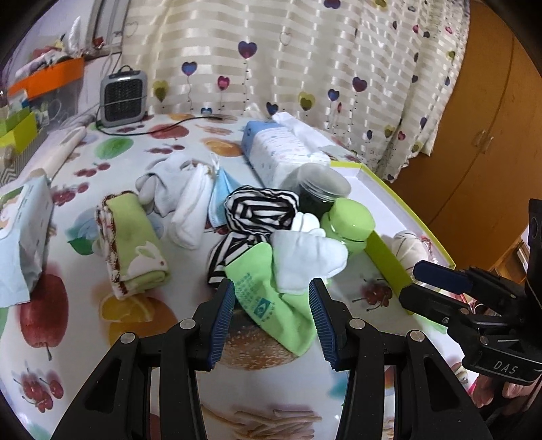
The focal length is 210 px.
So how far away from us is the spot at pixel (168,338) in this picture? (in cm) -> Estimated at 6.5 centimetres.
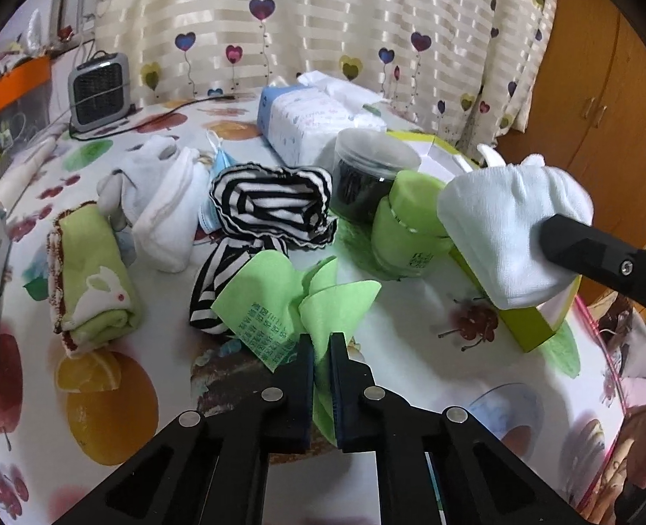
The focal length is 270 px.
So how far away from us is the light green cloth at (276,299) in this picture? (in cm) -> Estimated at 12.9 centimetres.
